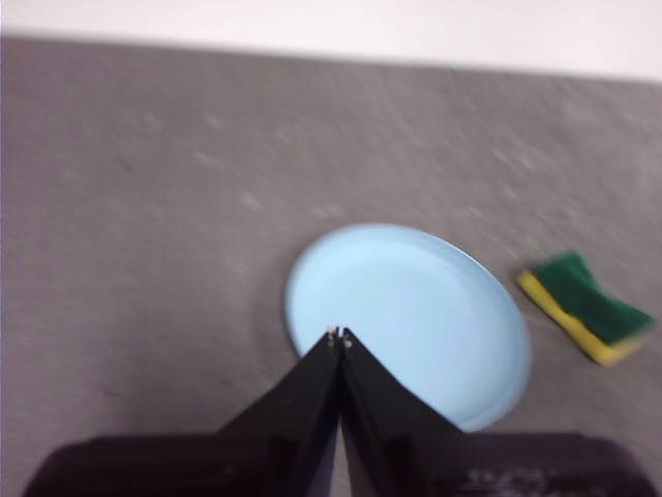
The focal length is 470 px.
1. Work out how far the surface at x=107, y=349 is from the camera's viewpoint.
Measured from the camera, the surface at x=107, y=349 is 13.2 inches away.
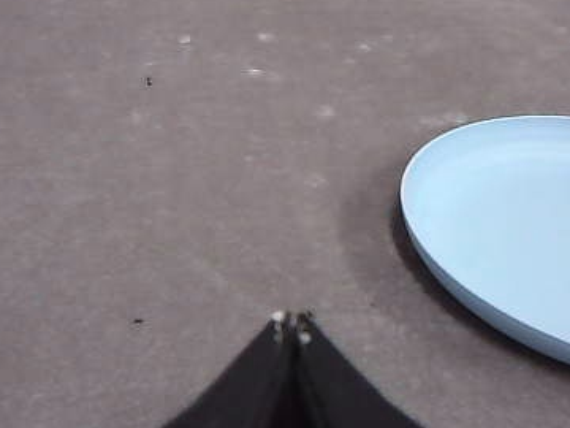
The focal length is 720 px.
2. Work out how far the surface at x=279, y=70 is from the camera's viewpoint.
Measured from the camera, the surface at x=279, y=70 is 21.0 inches away.
